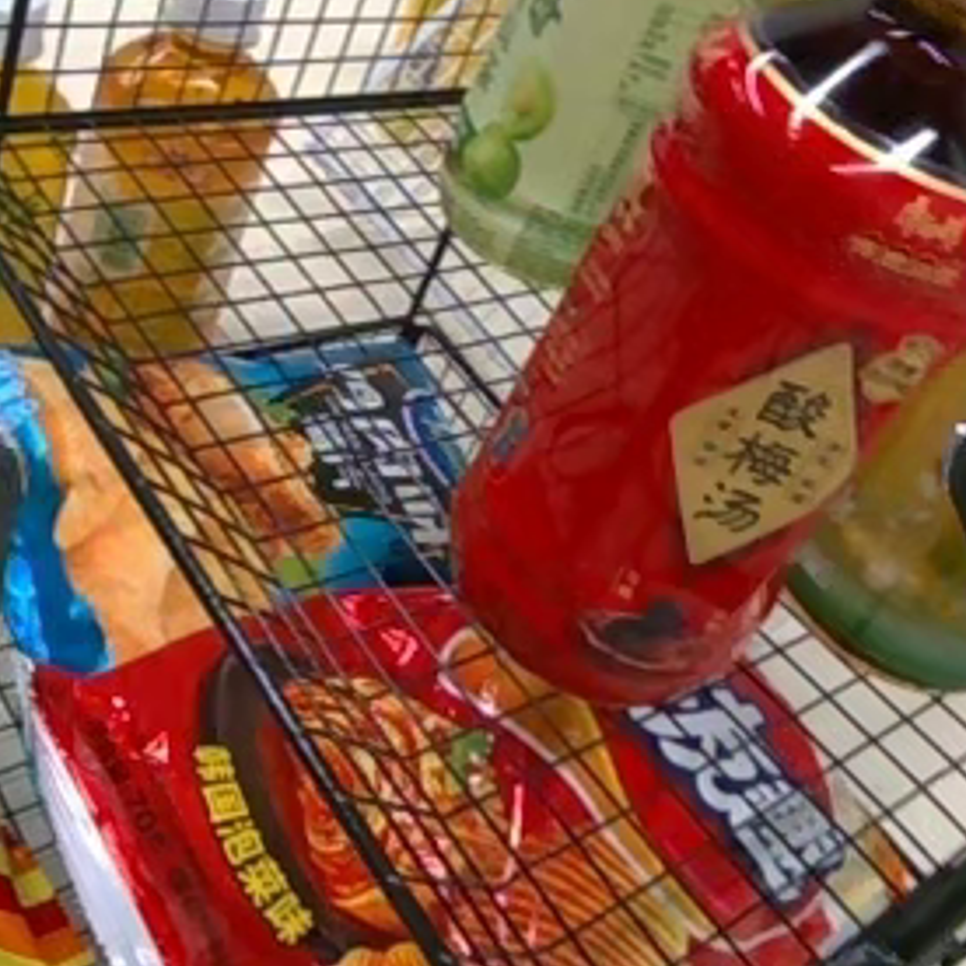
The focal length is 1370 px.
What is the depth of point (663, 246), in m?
0.205
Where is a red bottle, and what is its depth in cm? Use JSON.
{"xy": [838, 215], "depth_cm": 18.5}
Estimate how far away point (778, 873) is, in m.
0.366
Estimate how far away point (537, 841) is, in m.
0.341
